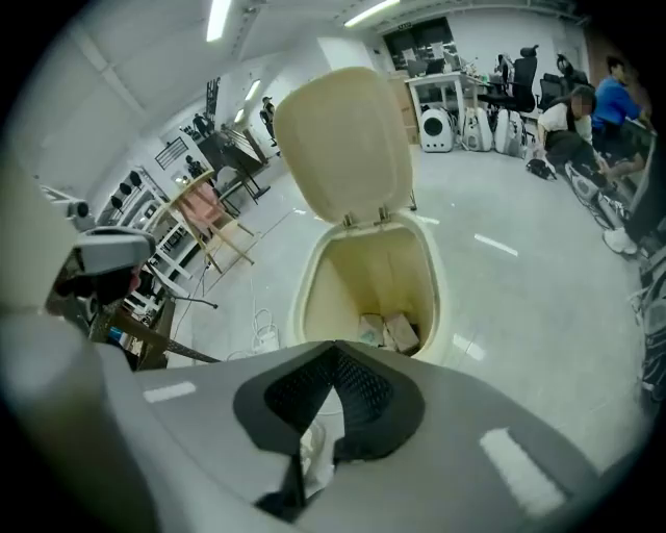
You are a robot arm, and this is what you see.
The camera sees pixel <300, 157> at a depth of 0.241 m.
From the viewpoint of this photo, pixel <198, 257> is 2.074 m away.
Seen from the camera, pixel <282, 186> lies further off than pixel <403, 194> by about 2.097 m.
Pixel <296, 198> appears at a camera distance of 1.701 m.
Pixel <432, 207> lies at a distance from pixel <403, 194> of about 0.717 m.
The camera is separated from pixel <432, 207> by 0.795 m.
